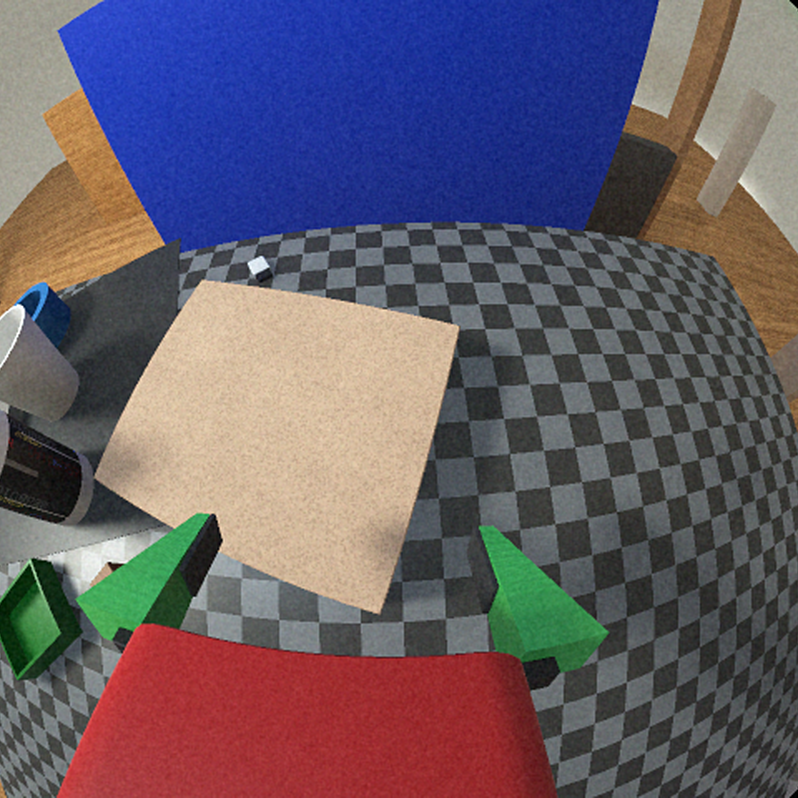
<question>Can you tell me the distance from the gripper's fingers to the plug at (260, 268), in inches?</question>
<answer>10.5</answer>
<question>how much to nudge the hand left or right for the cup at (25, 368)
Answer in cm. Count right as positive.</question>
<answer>-27.9</answer>
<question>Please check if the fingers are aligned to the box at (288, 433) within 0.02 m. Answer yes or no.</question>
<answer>no</answer>
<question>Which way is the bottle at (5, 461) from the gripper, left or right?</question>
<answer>left</answer>
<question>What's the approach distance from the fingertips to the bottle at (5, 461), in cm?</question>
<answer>2.0</answer>
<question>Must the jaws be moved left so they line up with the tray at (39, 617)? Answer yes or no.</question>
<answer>yes</answer>
